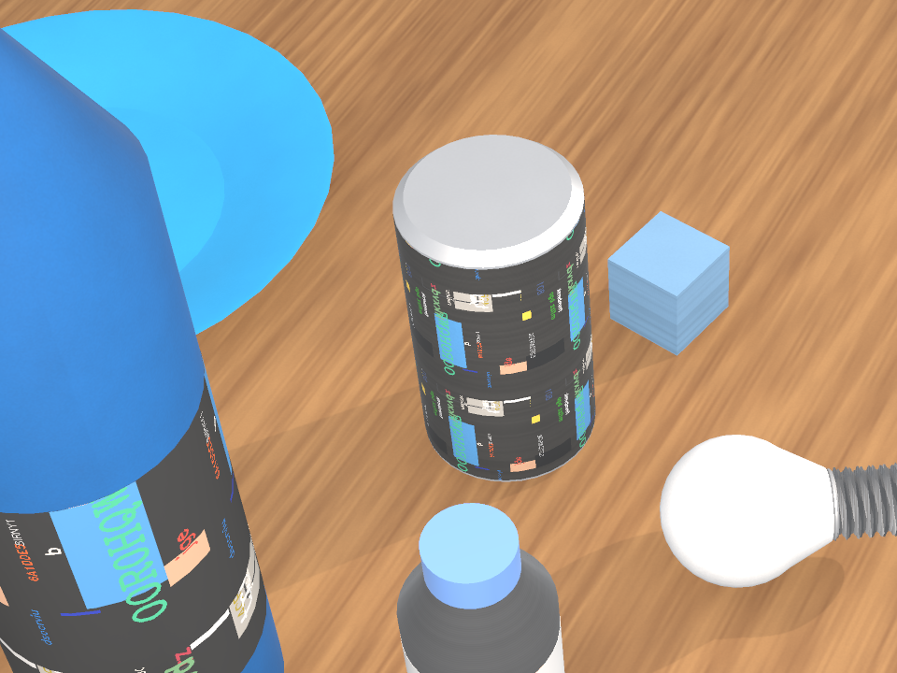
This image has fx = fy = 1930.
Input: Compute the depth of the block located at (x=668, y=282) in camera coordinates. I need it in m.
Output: Approx. 0.744 metres.
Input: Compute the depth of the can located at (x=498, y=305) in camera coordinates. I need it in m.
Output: Approx. 0.653 metres.
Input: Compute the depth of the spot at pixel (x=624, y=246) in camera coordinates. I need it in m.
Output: Approx. 0.760 metres.
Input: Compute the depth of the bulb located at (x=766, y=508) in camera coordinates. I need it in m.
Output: Approx. 0.650 metres.
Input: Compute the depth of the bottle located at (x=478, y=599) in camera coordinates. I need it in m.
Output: Approx. 0.573 metres.
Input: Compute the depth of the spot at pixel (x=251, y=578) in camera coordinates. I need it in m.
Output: Approx. 0.626 metres.
